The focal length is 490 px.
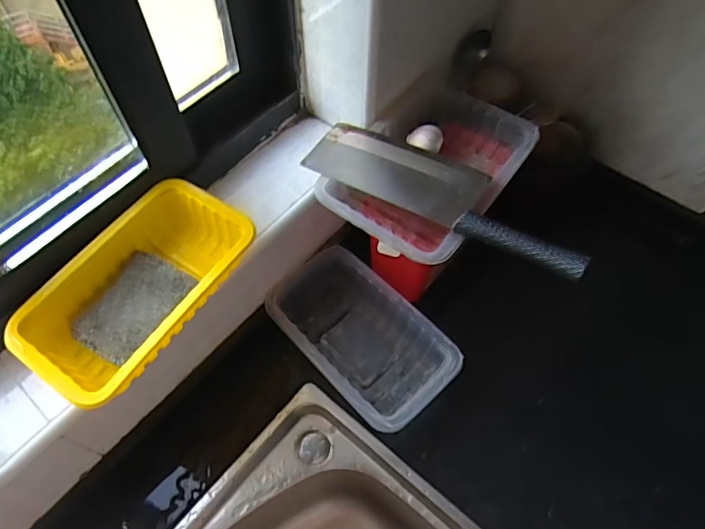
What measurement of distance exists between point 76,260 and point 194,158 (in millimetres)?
159

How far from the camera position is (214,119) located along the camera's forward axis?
541mm

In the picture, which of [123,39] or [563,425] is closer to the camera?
[123,39]

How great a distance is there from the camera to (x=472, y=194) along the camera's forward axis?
489 mm

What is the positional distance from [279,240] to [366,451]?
0.256m

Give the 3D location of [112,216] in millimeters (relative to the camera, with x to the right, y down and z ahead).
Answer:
(-237, -47, 466)

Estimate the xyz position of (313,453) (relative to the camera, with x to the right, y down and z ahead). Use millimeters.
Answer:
(-46, 215, 557)

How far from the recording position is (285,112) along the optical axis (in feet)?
1.912

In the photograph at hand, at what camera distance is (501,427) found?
22.80 inches

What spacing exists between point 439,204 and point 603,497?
345 millimetres

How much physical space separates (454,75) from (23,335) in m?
0.574

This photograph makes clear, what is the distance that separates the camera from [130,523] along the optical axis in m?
0.689

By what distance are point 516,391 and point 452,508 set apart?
160mm

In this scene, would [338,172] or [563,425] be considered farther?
[563,425]

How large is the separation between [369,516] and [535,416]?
25.8 cm

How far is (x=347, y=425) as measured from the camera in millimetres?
560

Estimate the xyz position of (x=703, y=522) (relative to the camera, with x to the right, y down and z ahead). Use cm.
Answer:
(34.9, 25.8, 52.4)

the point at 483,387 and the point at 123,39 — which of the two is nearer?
the point at 123,39

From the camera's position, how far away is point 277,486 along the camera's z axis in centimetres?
54.2

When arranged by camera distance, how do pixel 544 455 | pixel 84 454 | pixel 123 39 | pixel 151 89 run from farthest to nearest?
pixel 544 455, pixel 84 454, pixel 151 89, pixel 123 39

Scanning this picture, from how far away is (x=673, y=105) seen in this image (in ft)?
1.945

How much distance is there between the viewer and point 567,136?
2.209 feet

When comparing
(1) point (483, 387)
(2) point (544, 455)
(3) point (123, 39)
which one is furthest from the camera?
(1) point (483, 387)
